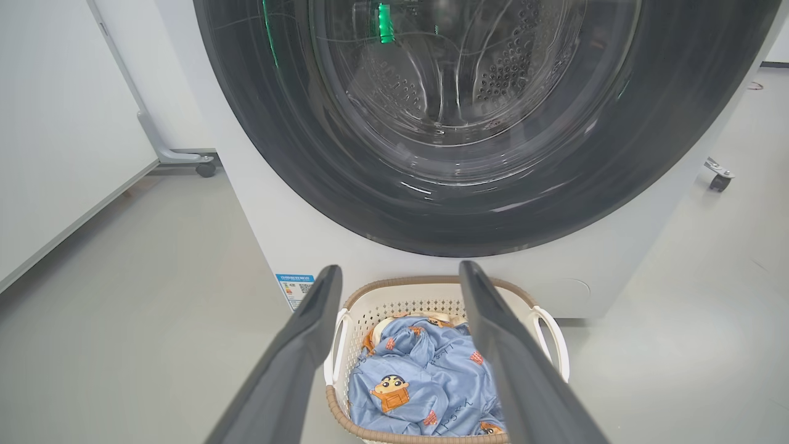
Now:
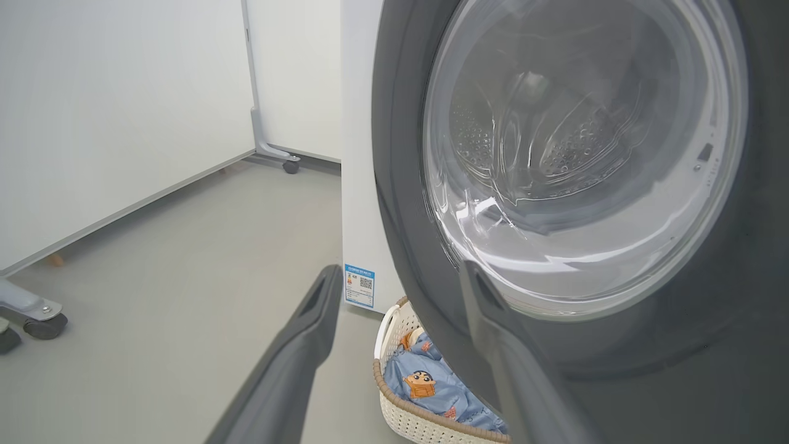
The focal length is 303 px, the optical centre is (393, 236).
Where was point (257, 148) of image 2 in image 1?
[161, 157]
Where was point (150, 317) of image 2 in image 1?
[69, 395]
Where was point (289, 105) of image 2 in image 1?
[179, 98]
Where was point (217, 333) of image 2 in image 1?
[152, 393]
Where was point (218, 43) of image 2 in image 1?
[64, 44]
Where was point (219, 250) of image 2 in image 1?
[138, 291]
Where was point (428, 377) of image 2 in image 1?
[399, 381]
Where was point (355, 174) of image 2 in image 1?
[245, 168]
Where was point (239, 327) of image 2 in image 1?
[177, 378]
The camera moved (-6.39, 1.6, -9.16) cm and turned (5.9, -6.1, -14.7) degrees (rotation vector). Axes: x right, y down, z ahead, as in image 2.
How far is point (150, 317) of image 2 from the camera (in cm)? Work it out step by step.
Same point in image 1: (69, 395)
Lens distortion: too large to triangulate
Estimated depth ≈ 64.1 cm
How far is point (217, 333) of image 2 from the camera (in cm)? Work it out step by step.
Same point in image 1: (152, 393)
Lens distortion: too large to triangulate
Estimated depth ≈ 62.7 cm
